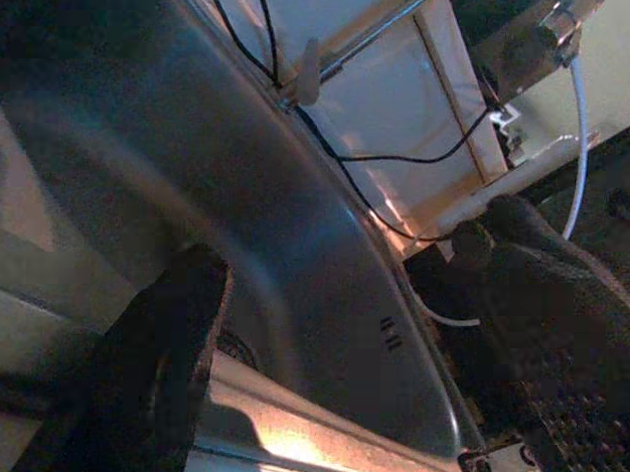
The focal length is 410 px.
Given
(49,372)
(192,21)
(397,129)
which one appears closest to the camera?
(49,372)

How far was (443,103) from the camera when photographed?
55.5 cm

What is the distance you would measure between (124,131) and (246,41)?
0.161 m

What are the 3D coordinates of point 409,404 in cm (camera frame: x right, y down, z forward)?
(9.5, 16.9, 40.9)

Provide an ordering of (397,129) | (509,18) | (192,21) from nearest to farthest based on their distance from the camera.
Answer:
(192,21) < (509,18) < (397,129)

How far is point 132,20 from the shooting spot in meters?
0.340

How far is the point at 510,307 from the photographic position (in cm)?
8.8

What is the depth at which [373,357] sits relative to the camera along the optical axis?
1.494ft

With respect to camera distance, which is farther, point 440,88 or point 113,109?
point 440,88

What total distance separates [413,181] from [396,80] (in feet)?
0.563

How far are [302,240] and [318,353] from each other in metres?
0.142

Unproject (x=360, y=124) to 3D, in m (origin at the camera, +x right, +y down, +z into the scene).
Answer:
(0.063, -0.153, 0.559)

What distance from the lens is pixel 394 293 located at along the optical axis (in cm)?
48.5

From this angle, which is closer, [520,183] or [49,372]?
[49,372]

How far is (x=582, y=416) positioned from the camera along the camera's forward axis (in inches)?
2.62

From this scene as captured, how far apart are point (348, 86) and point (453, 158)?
8.18 inches

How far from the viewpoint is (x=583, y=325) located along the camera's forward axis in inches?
2.67

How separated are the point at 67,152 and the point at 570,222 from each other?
48.6 centimetres

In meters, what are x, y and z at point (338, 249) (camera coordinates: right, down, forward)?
(0.031, 0.017, 0.524)

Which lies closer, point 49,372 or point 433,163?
point 49,372

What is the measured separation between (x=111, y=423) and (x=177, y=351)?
1.4 cm

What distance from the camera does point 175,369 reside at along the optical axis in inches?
2.62

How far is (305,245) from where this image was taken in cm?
53.0
